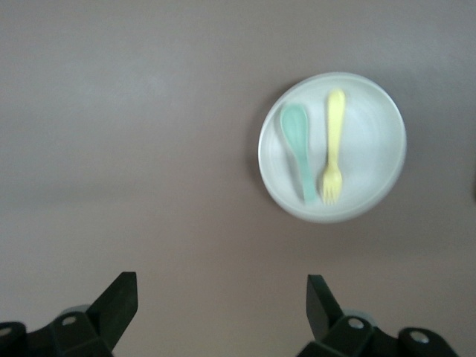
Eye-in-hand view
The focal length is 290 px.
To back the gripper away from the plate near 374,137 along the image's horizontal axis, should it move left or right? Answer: left
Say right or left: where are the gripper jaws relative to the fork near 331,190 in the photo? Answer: left
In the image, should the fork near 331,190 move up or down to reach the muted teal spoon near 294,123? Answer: up
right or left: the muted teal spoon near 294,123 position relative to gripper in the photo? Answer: right
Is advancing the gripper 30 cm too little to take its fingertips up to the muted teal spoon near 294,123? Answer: nope
